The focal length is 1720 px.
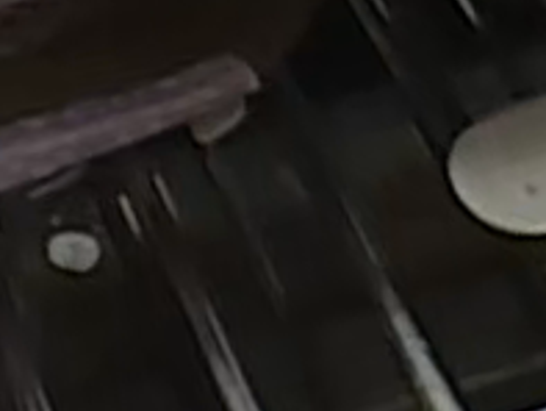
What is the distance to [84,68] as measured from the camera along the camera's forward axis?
25.25 inches

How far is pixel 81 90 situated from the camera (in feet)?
2.09

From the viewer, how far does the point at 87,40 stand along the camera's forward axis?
0.65 metres

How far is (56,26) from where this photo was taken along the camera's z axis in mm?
654

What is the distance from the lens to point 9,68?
64.3cm

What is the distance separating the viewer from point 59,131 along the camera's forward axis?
63.2 centimetres

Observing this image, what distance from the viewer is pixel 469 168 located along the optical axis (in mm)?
627

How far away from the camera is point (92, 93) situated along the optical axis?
63.6 centimetres
